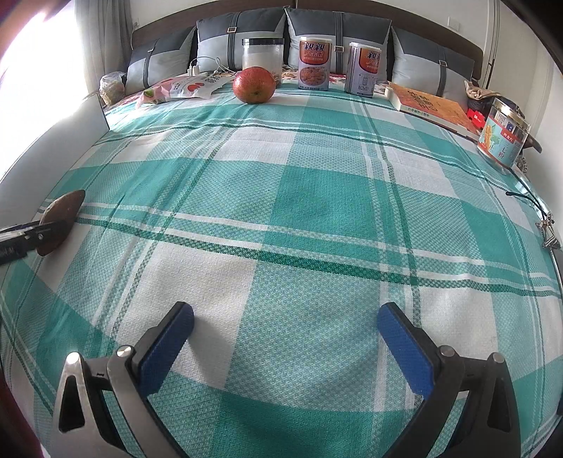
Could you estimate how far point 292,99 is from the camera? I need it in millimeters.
309 mm.
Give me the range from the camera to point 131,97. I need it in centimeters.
86 cm.
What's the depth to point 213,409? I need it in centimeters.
8 cm.
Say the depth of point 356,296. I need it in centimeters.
11 cm.
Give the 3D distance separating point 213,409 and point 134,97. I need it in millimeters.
1472 mm.
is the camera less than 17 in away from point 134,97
No.
